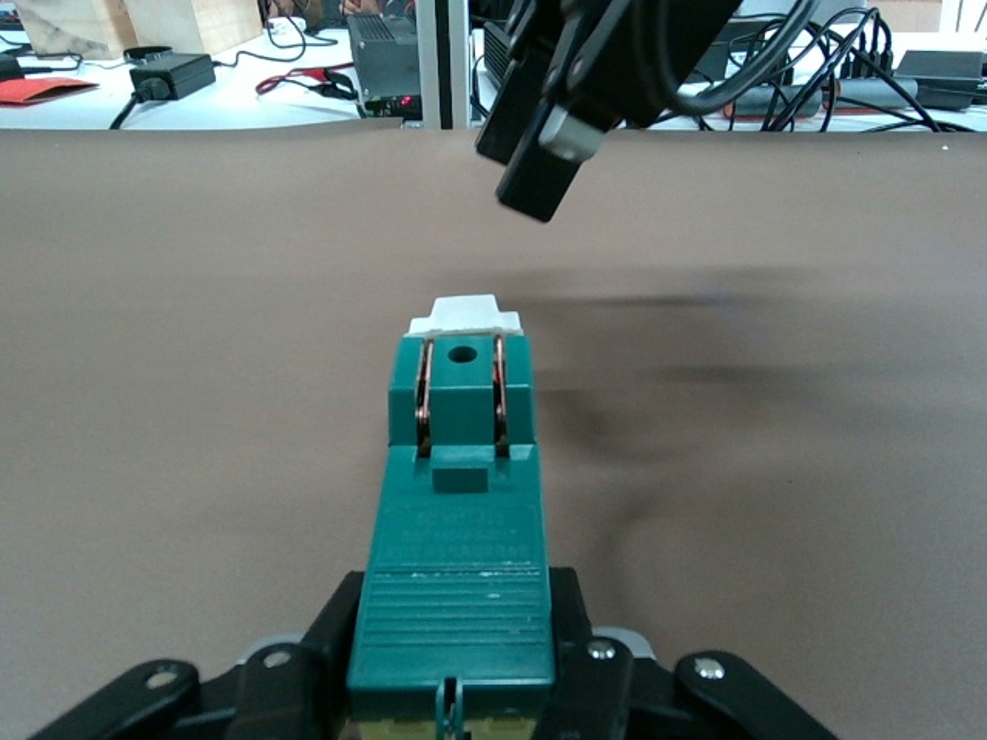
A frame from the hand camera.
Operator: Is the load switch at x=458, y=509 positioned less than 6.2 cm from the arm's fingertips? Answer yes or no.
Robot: Yes.
